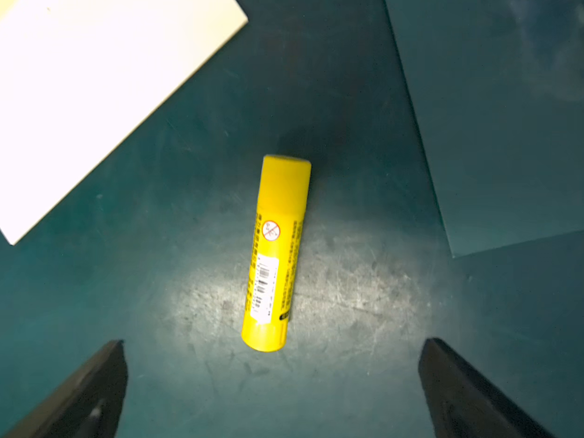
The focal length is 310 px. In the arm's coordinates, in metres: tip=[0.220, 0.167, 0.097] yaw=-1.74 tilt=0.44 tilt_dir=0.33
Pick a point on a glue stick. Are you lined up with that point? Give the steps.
Glue stick: at (284, 173)
Going straight down, the gripper lands at: (312, 262)
Gap right in the picture ≈ -0.013 m
Gap up in the picture ≈ 0.051 m
Picture right, in the arm's axes = (cos(yaw), sin(yaw)) = (cos(-1.74), sin(-1.74)) = (-0.168, -0.986)
Picture up, in the arm's axes = (-sin(yaw), cos(yaw)) = (0.986, -0.168)
Move = gap right × picture right + gap up × picture up = -0.013 × (-0.168, -0.986) + 0.051 × (0.986, -0.168) = (0.052, 0.004) m
New position = tip + move = (0.220, 0.167) + (0.052, 0.004) = (0.272, 0.171) m
Length of the move = √(0.052² + 0.004²) = 0.052 m
Lined up (within 0.02 m)? 0.052 ≥ 0.02, so no
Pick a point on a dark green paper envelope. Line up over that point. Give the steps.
Dark green paper envelope: at (565, 144)
Going straight down, the gripper lands at: (312, 262)
Gap right in the picture ≈ 0.123 m
Gap up in the picture ≈ 0.065 m
Picture right, in the arm's axes = (cos(yaw), sin(yaw)) = (cos(-1.74), sin(-1.74)) = (-0.168, -0.986)
Picture up, in the arm's axes = (-sin(yaw), cos(yaw)) = (0.986, -0.168)
Move = gap right × picture right + gap up × picture up = 0.123 × (-0.168, -0.986) + 0.065 × (0.986, -0.168) = (0.043, -0.132) m
New position = tip + move = (0.220, 0.167) + (0.043, -0.132) = (0.263, 0.035) m
Length of the move = √(0.043² + (-0.132)²) = 0.139 m
Already lined up (within 0.02 m)? 0.139 ≥ 0.02, so no
